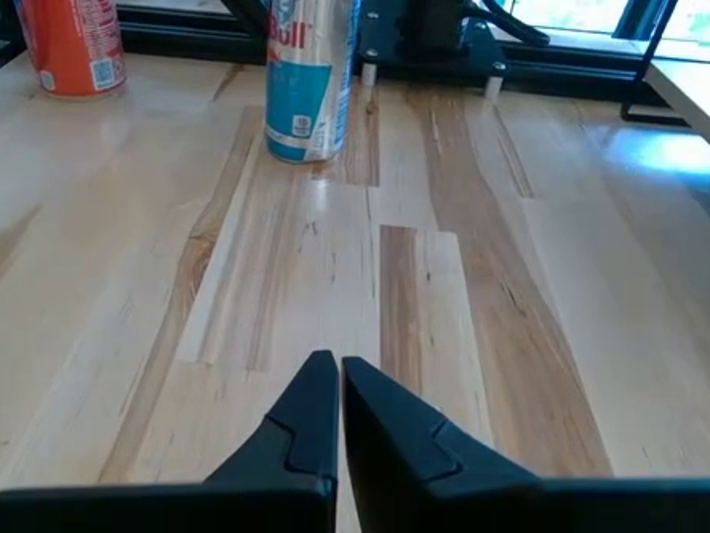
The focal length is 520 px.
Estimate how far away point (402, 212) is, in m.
0.310
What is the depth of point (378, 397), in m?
0.082
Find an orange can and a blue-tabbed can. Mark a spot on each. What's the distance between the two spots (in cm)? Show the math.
Orange can: pixel (69, 23), depth ≈ 34.8 cm
Blue-tabbed can: pixel (314, 21), depth ≈ 28.1 cm
Offset in the image plane ≈ 16.7 cm
Depth offset = 34.8 - 28.1 = 6.7 cm
Total distance = sqrt(offset in the image plane^2 + depth offset^2) = sqrt(16.7^2 + 6.7^2) = 18.0 cm
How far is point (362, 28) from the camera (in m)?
0.470
